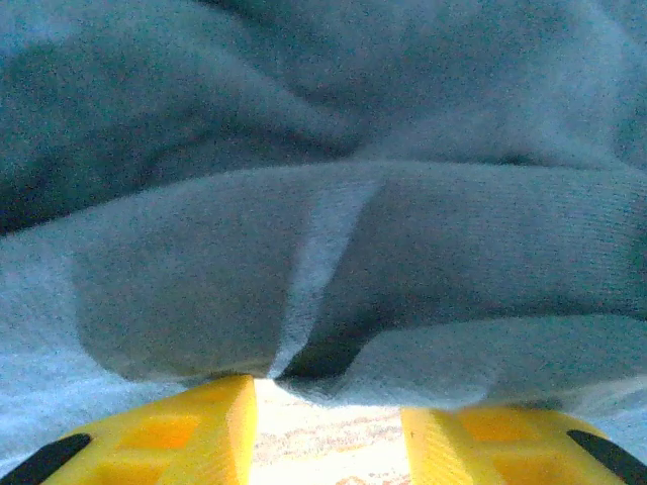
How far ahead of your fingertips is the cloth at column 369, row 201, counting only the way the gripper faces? Along the tool axis, the cloth at column 369, row 201 sits beyond the tool tip by 0.5 cm.
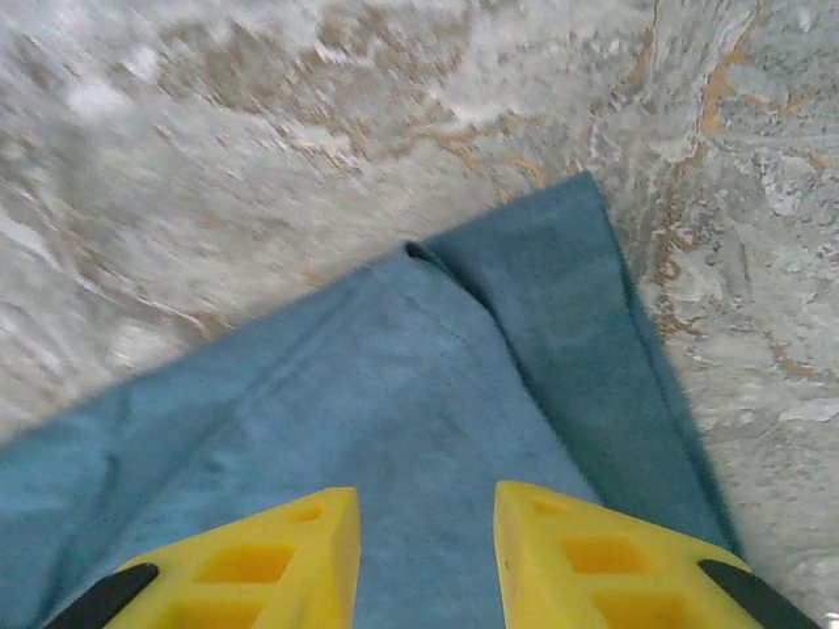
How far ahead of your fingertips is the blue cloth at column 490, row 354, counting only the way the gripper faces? Along the tool axis, the blue cloth at column 490, row 354 sits beyond the tool tip by 5.8 cm.
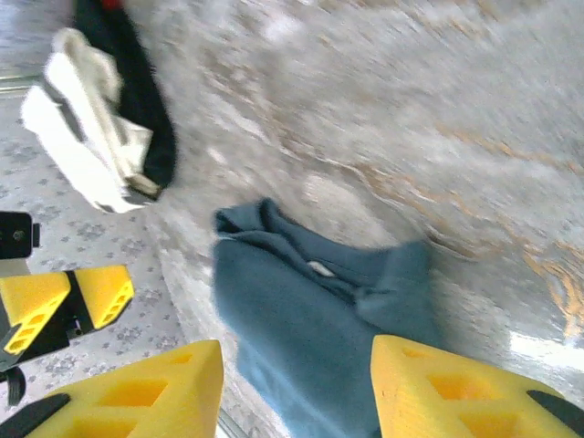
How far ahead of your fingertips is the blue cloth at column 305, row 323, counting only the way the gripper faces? Along the tool axis, the blue cloth at column 305, row 323 sits beyond the tool tip by 9.0 cm.
